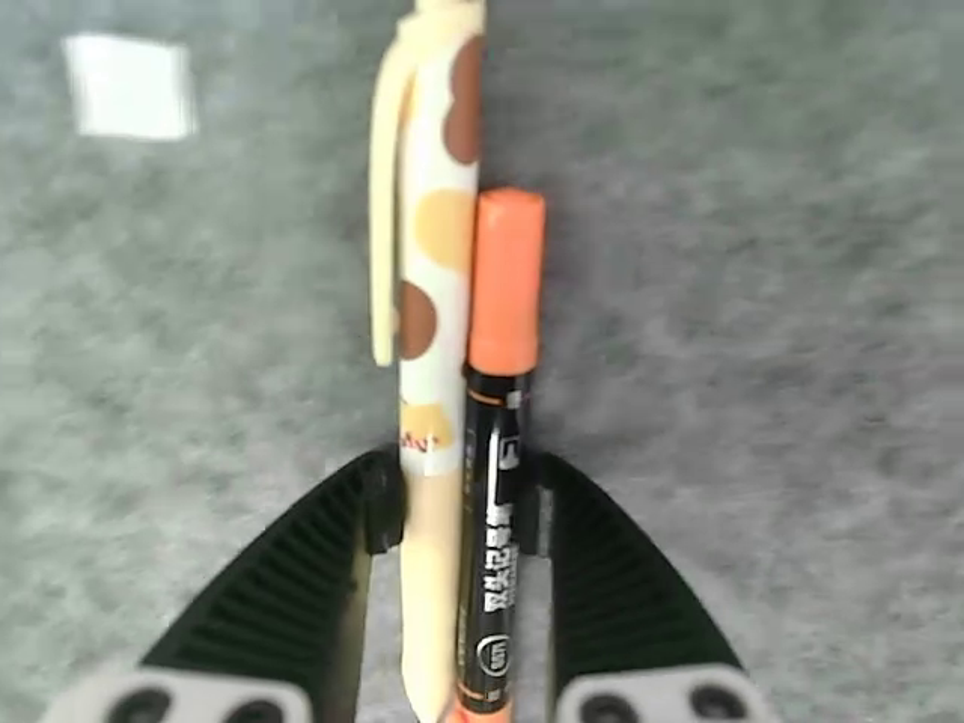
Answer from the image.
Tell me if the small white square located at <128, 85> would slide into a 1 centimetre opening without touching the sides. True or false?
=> false
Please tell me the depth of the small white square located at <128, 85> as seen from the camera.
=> 12.7 centimetres
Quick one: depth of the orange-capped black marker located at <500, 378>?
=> 11.9 centimetres
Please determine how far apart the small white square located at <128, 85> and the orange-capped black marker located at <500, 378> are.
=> 8.7 centimetres
